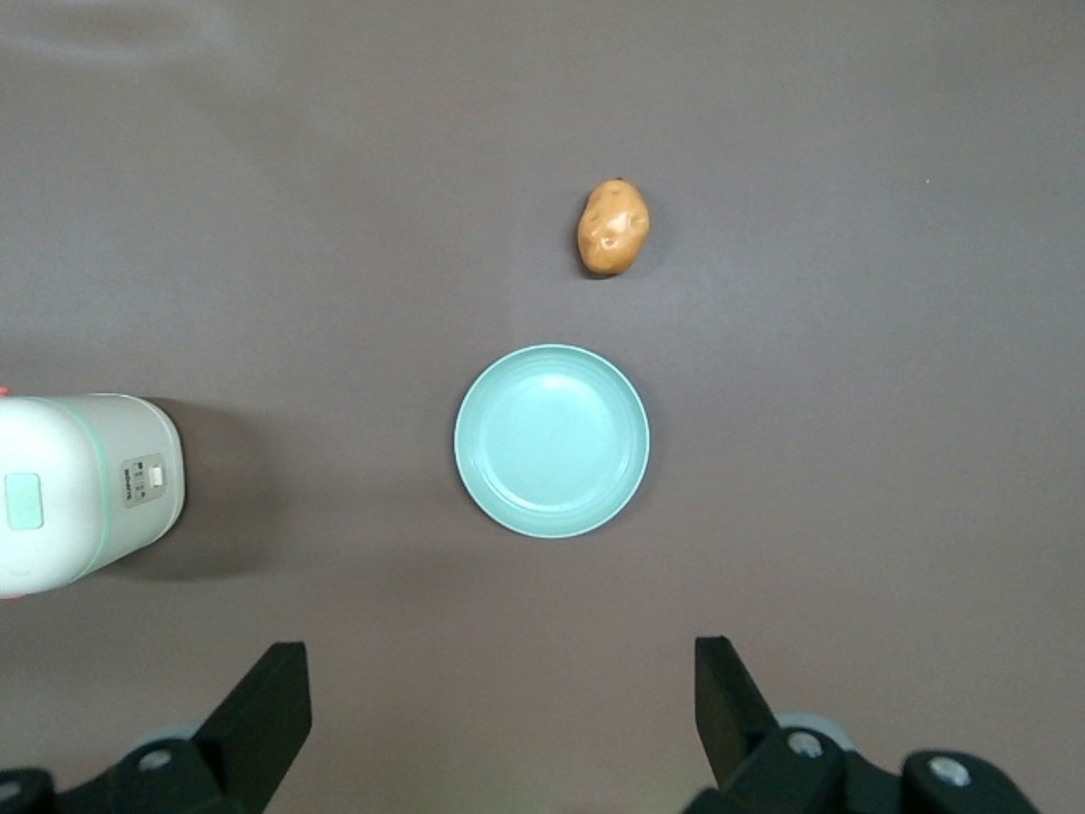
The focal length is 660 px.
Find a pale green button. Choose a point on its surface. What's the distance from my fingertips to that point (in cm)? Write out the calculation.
Where the fingertips would meet: pixel (509, 632), depth ≈ 15.5 cm
Pale green button: pixel (21, 484), depth ≈ 50.6 cm
Forward = object depth - fingertip depth = 50.6 - 15.5 = 35.1 cm
Right of the fingertips ≈ -40.4 cm
Down from the fingertips ≈ 0.6 cm
Straight-line distance = sqrt(forward^2 + right^2 + down^2) = sqrt(35.1^2 + (-40.4)^2 + 0.6^2) = 53.5 cm
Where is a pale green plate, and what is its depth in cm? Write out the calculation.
Position in the image: (551, 424)
Edges: (455, 440), (648, 440)
Span in the image = 648 - 455 = 193 px
True span ≈ 19.8 cm
Depth = focal length * true span / span in the image = 660 * 19.8 / 193 = 67.7 cm
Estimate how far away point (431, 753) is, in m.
0.709
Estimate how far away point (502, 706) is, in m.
0.707
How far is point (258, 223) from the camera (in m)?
0.675
